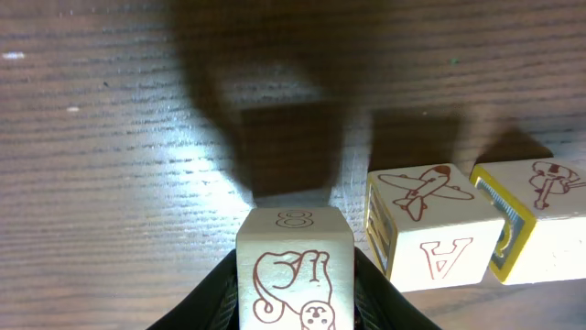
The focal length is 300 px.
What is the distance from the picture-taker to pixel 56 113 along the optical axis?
0.086 meters

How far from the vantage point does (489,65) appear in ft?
0.284

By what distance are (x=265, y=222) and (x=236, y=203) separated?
0.024m

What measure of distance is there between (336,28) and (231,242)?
0.281ft

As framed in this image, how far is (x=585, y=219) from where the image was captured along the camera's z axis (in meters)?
0.082

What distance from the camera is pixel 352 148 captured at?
0.324 feet

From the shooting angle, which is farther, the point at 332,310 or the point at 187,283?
the point at 187,283

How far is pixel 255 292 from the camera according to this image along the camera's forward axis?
0.078m

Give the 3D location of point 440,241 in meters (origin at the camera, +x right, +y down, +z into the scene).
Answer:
(0.042, 0.022, 0.082)

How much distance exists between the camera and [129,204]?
105mm

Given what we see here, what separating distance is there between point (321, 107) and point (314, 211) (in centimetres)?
3.3

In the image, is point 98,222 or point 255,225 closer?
point 255,225

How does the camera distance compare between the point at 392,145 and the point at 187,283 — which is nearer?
the point at 392,145

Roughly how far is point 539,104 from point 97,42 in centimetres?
13.2

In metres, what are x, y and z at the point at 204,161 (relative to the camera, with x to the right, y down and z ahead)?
(-0.028, -0.001, 0.098)

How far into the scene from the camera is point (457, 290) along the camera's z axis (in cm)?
14.7

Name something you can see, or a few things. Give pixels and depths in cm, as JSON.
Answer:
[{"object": "wooden table", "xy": [110, 137], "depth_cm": 9.1}]

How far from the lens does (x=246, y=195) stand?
4.18 inches
